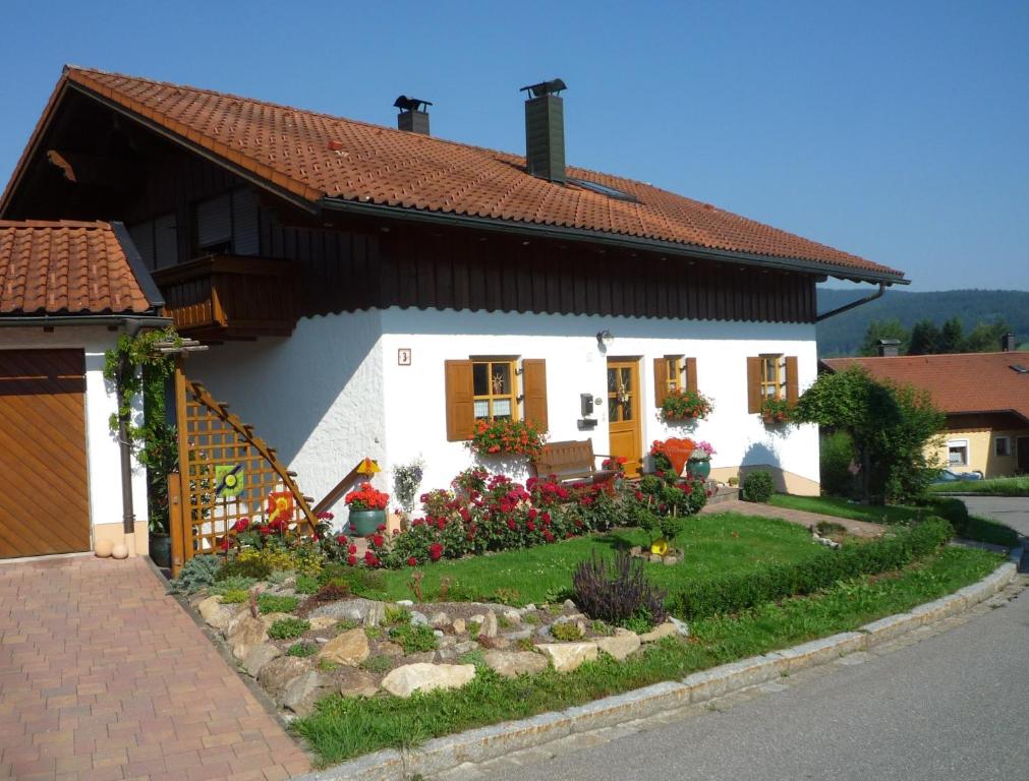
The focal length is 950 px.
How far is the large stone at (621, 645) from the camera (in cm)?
701.2
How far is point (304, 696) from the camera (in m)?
5.945
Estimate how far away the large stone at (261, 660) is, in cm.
657.0
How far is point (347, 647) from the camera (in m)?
6.555
